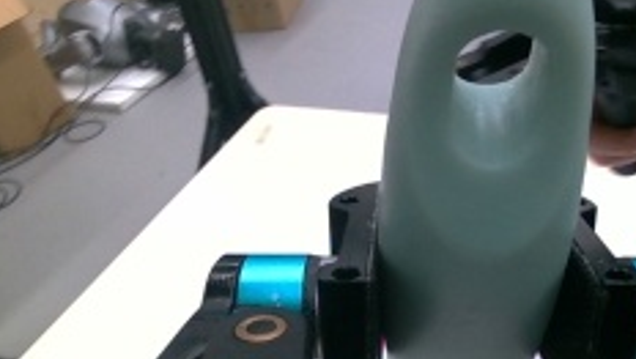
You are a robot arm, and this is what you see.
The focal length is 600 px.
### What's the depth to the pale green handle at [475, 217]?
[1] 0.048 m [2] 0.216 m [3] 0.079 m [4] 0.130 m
3

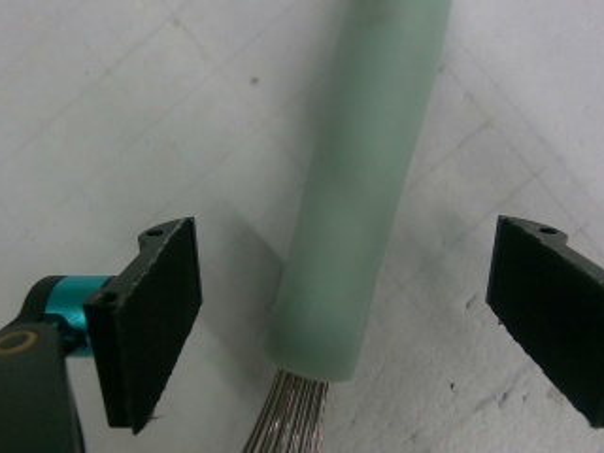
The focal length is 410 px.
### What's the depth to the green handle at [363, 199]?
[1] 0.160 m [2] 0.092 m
2

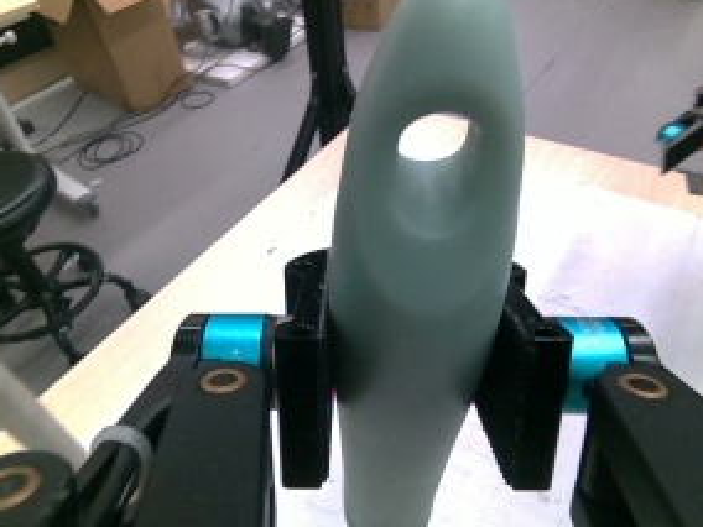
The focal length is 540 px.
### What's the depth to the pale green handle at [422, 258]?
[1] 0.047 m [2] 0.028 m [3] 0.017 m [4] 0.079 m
4

